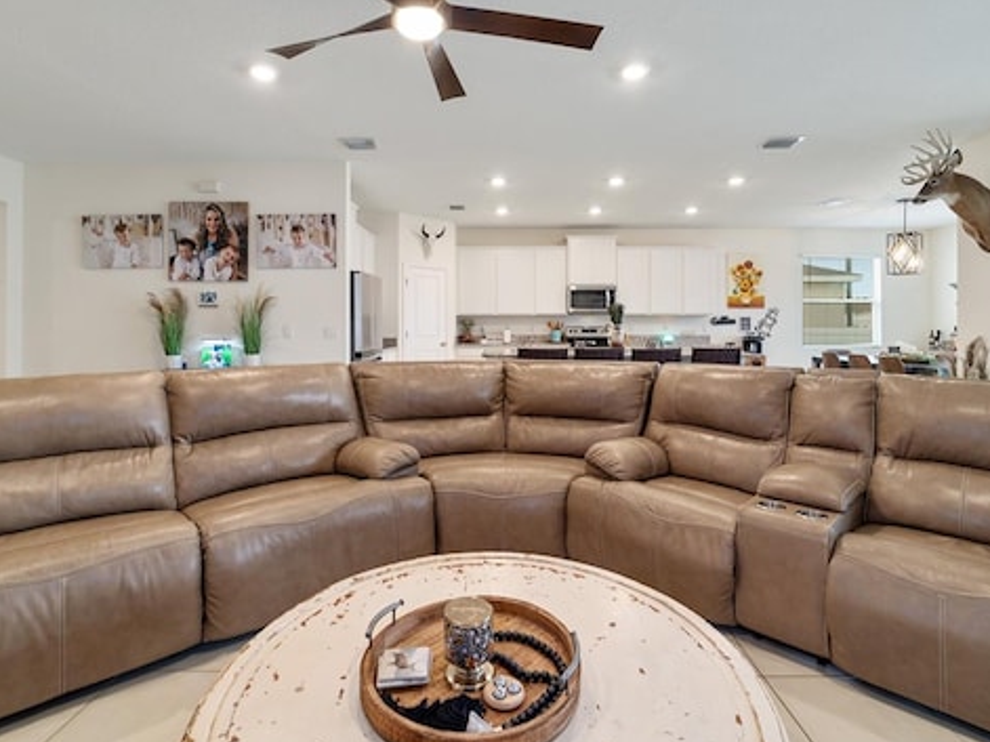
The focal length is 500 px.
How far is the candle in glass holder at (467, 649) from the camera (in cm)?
112.1
